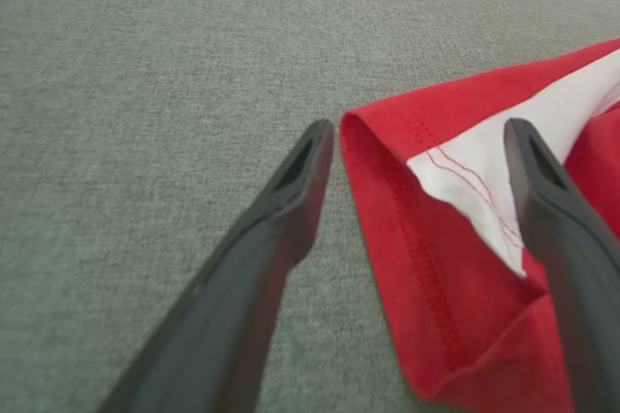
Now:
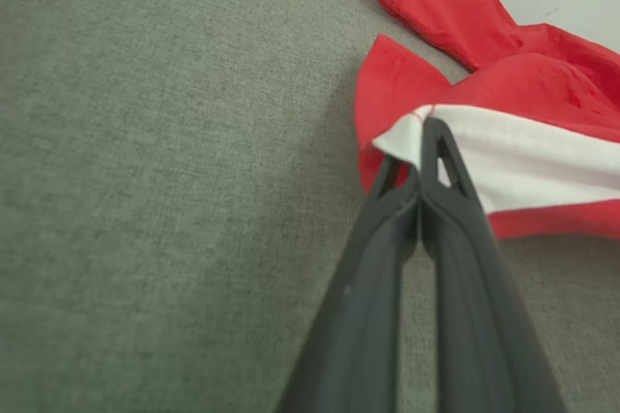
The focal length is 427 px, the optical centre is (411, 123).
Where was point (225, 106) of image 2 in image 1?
[217, 17]
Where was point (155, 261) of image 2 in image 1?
[167, 99]
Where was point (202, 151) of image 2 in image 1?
[200, 41]
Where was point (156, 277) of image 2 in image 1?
[168, 107]
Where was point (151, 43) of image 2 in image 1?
out of view
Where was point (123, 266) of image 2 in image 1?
[145, 102]
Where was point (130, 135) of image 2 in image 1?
[148, 39]
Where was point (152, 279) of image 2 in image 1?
[165, 108]
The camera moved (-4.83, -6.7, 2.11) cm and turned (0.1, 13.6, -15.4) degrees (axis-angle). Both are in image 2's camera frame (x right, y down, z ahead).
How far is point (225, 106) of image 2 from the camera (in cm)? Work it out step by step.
Same point in image 1: (217, 17)
Lens distortion: small
With the camera's turn undone = (217, 17) rotated by (-0.1, -13.6, 15.4) degrees = (122, -67)
Shift in y = -67 − 106 = -173 px
Pixels from centre = -67 − 123 = -190 px
Depth = (focal length × move down − pixels from centre × move ahead) ÷ shift = (427 × (-6.7) − (-190) × 2.11) ÷ (-173) = (-2860.9 − (-400.9)) ÷ (-173) = -2460 ÷ (-173) = 14.2 cm
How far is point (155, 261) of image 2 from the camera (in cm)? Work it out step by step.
Same point in image 1: (167, 99)
Lens distortion: small
With the camera's turn undone = (167, 99) rotated by (-0.1, -13.6, 15.4) degrees = (29, 4)
Shift in y = 4 − 261 = -257 px
Pixels from centre = 4 − 123 = -119 px
Depth = (focal length × move down − pixels from centre × move ahead) ÷ shift = (427 × (-6.7) − (-119) × 2.11) ÷ (-257) = (-2860.9 − (-251.09)) ÷ (-257) = -2609.81 ÷ (-257) = 10.2 cm
